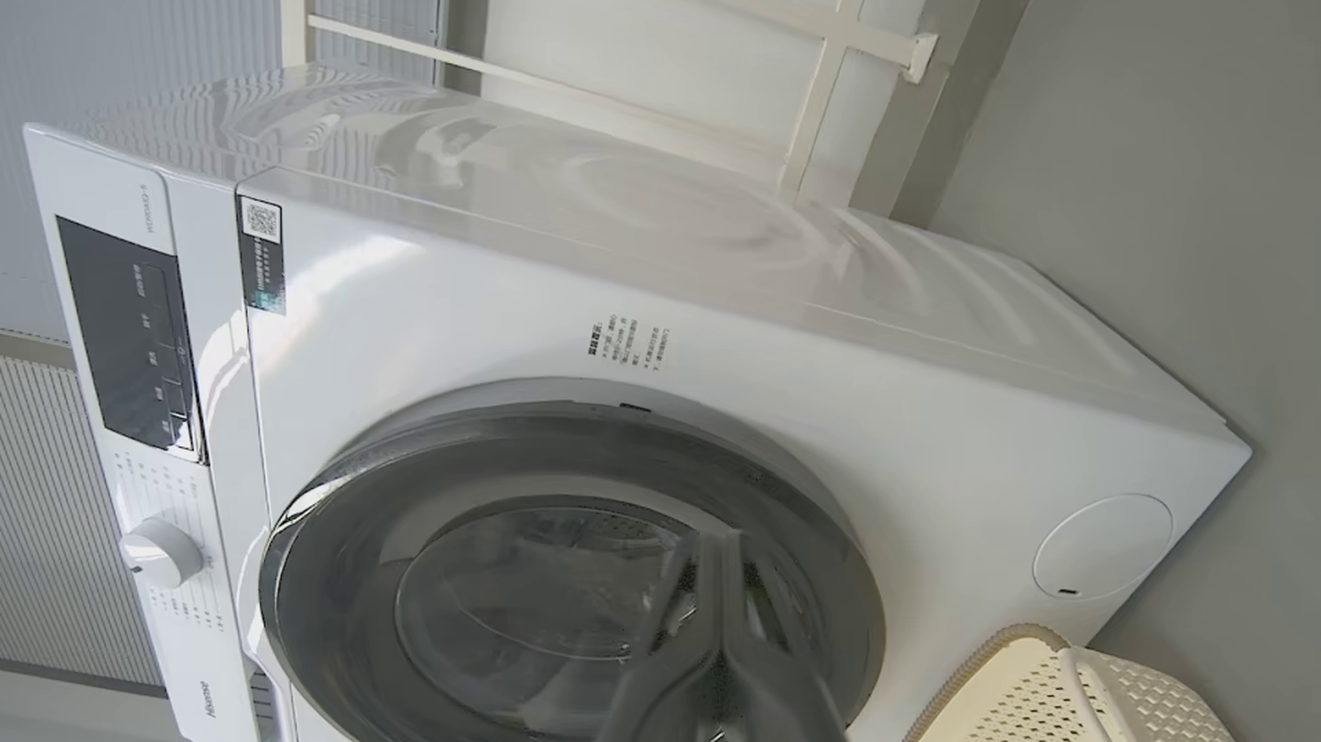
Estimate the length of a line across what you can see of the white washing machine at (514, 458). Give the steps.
Physical size ≈ 75.3 cm
Edges: (82, 383), (1149, 568)
Apparent size = sqrt((1149 - 82)^2 + (568 - 383)^2) = 1083 px
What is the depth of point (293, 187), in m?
0.365
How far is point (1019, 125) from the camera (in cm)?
87.7
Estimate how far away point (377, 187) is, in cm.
39.2
